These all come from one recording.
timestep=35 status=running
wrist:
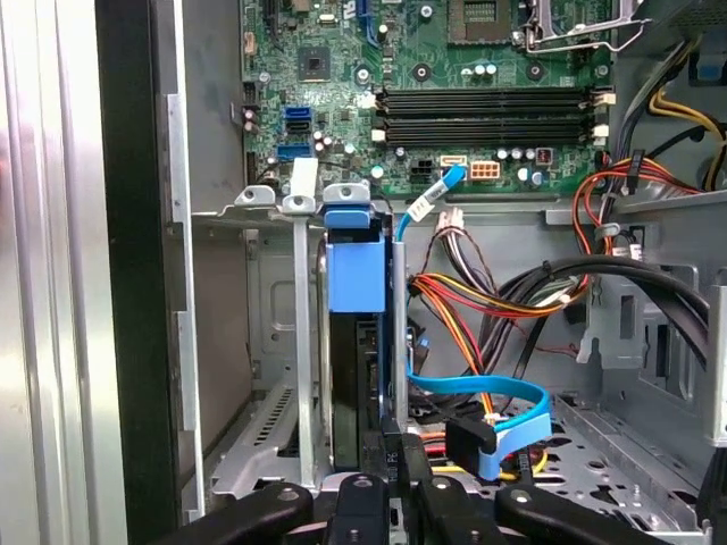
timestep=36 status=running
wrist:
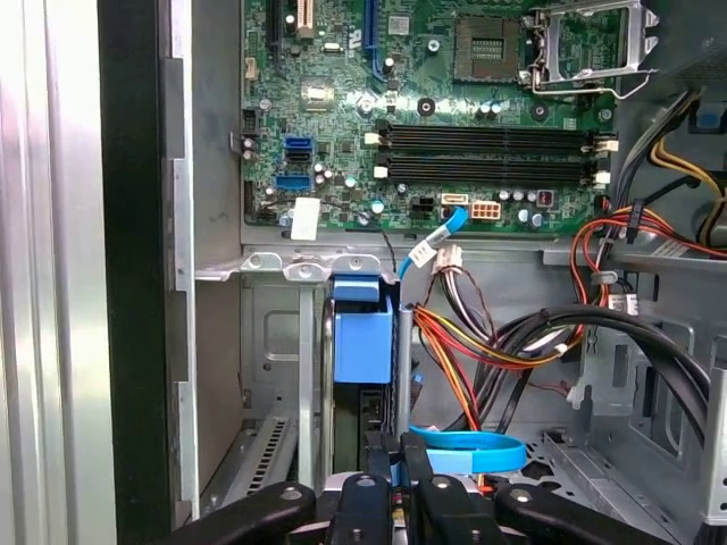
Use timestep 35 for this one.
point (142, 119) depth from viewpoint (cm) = 15
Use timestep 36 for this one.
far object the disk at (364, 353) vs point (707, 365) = point (707, 365)
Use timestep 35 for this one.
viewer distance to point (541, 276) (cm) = 27
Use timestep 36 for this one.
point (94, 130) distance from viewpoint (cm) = 31
